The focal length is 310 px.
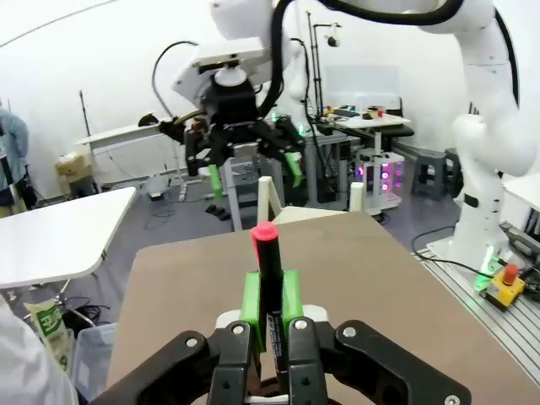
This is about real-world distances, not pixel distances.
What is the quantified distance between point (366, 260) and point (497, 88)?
0.466 metres

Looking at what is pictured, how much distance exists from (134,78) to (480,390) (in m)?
4.117

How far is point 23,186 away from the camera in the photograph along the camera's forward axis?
228.8 centimetres

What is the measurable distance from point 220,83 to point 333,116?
2.390 meters

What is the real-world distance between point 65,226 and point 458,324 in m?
1.148

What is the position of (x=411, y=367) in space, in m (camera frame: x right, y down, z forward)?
(0.048, 0.055, 0.087)

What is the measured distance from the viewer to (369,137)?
8.312 ft

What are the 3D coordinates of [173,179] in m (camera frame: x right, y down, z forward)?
(-1.255, -0.367, 3.773)

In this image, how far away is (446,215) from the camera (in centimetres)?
260.3

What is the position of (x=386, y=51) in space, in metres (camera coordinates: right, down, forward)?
(1.544, -2.087, 3.526)

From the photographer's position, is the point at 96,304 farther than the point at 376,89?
No

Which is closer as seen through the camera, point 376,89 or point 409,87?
point 376,89

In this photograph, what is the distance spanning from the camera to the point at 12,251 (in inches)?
30.12

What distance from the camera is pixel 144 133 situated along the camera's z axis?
3500mm

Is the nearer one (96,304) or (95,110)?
(96,304)

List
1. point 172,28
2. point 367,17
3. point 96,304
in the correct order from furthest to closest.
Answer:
point 172,28
point 96,304
point 367,17

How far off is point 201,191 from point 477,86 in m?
3.331

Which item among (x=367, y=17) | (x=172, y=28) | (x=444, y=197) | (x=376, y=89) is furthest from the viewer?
(x=172, y=28)

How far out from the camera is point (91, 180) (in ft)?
10.979

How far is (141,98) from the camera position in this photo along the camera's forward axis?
11.384 ft

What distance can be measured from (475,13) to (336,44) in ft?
7.567

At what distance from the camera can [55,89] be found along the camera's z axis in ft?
10.162

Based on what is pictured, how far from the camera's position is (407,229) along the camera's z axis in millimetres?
2484
